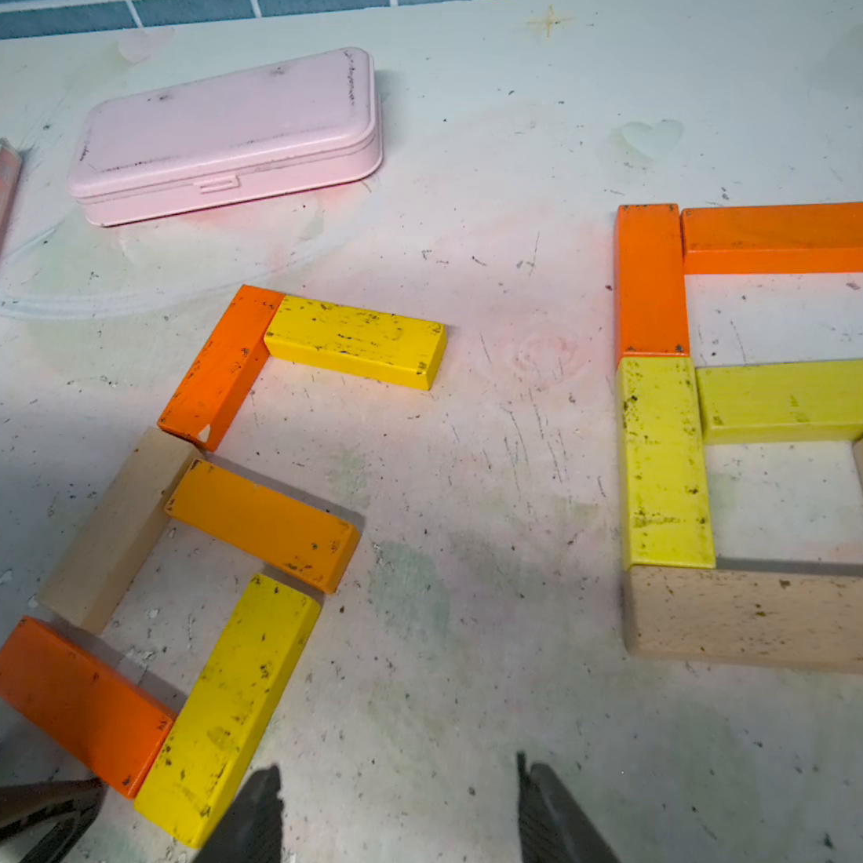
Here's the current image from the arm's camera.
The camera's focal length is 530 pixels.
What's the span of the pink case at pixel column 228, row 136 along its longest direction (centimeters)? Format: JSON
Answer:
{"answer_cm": 20.1}
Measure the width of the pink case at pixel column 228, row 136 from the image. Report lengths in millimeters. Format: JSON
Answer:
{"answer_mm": 86}
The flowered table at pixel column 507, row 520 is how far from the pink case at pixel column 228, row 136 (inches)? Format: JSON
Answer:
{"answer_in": 10.9}
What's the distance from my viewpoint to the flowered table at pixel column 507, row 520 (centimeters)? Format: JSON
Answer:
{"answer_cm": 22.9}
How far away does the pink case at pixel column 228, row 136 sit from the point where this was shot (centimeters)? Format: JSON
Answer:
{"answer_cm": 32.4}
